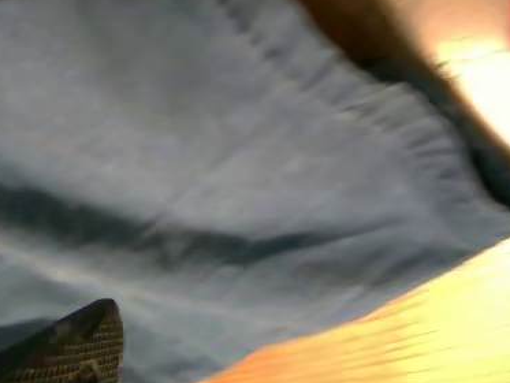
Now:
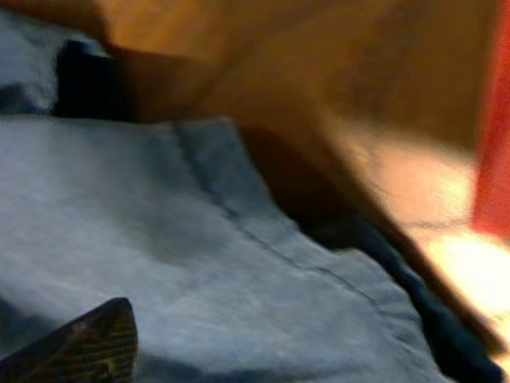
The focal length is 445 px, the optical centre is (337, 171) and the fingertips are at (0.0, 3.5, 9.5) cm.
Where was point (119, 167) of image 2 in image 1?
[151, 23]
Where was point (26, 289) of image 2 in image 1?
[71, 181]
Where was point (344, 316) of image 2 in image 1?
[383, 165]
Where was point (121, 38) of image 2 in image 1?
out of view
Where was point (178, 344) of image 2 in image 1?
[223, 217]
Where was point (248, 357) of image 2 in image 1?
[292, 221]
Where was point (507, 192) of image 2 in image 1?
out of view
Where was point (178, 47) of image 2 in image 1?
out of view
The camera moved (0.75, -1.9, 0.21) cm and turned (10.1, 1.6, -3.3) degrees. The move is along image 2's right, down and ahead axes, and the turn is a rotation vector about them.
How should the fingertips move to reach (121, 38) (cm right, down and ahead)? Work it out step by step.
Match in image 1: out of view, so can't triangulate
Estimated depth ≈ 10.8 cm
Right of the camera = (x - centre x) · depth / focal length = (121 - 337) · 10.8 / 445 = -5.2 cm
Down from the camera = (y - centre y) · depth / focal length = (38 - 171) · 10.8 / 445 = -3.2 cm
From the fingertips = (right, down, depth) - fingertips = (-5.2, -3.2, 10.8) - (0.0, 3.5, 9.5) = (-5.2, -6.7, 1.3) cm
Between the fingers? no
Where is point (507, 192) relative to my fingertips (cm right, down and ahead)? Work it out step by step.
Match in image 1: out of view, so can't triangulate
Estimated depth ≈ 8.3 cm
Right of the camera = (x - centre x) · depth / focal length = (507 - 337) · 8.3 / 445 = 3.2 cm
Down from the camera = (y - centre y) · depth / focal length = (192 - 171) · 8.3 / 445 = 0.4 cm
From the fingertips = (right, down, depth) - fingertips = (3.2, 0.4, 8.3) - (0.0, 3.5, 9.5) = (3.2, -3.1, -1.2) cm
Between the fingers? no
